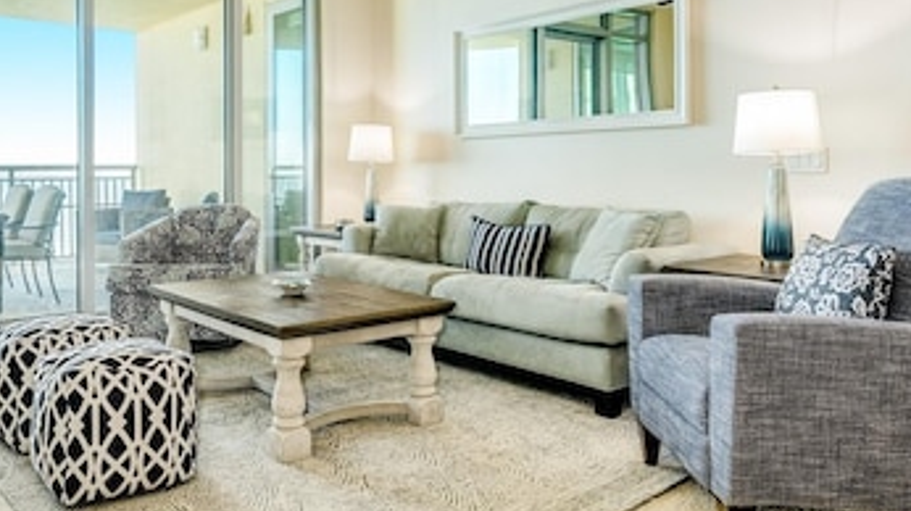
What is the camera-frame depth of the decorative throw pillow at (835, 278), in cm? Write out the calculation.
Edge pixels: (782, 278), (894, 278)
Actual span across the line of sight: about 32.5 cm
Apparent span = 894 - 782 = 112 px
Focal length: about 790 px
Distance from the camera = focal length * actual span / apparent span = 790 * 32.5 / 112 = 229.2 cm
